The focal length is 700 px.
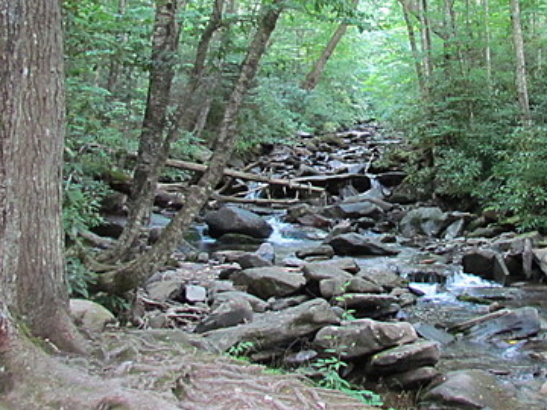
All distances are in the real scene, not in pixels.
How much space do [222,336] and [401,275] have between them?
5.11 meters

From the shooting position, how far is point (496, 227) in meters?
14.1

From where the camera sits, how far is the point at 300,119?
24901mm

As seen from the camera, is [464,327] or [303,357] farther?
[464,327]

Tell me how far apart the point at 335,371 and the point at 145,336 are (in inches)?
73.8

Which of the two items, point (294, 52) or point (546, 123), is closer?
point (546, 123)

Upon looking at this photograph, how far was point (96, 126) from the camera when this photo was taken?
8768 mm

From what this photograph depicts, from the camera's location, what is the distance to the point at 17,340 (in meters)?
4.08

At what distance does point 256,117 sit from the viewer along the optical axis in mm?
19662

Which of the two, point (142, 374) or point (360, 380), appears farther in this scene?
point (360, 380)

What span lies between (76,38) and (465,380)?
5442mm

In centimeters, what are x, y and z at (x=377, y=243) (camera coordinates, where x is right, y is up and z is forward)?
(211, -77, 1386)

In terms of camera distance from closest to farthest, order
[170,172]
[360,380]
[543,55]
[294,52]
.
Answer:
[360,380] < [170,172] < [543,55] < [294,52]

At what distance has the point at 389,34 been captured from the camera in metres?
29.9

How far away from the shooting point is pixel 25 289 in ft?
14.8

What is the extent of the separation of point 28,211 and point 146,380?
131cm

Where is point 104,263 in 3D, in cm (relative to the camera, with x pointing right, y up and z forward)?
(-174, -60, 774)

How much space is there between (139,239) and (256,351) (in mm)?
1784

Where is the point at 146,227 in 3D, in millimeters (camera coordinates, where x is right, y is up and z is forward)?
(-1358, -228, 7998)

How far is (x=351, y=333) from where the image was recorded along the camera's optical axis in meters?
7.41

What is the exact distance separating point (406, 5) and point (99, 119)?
12785 mm

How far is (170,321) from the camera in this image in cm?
842

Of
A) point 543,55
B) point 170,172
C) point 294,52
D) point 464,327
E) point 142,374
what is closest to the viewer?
point 142,374
